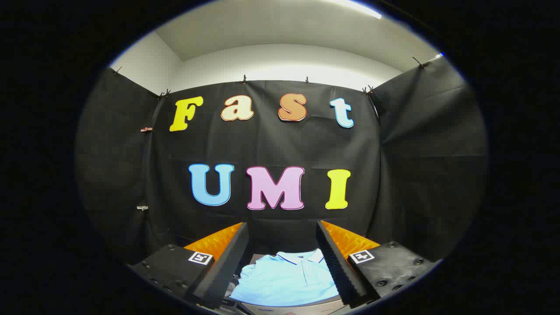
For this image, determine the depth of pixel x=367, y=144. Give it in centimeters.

90.1 centimeters from the camera.

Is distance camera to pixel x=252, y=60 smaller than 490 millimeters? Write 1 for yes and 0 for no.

0

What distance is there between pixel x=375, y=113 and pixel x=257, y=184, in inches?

My estimate is 44.0 inches.

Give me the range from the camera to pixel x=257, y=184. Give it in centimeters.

Roughly 84.2 centimeters.

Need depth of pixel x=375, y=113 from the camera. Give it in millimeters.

946 millimeters.

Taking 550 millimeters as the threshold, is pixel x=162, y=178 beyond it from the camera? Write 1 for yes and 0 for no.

1

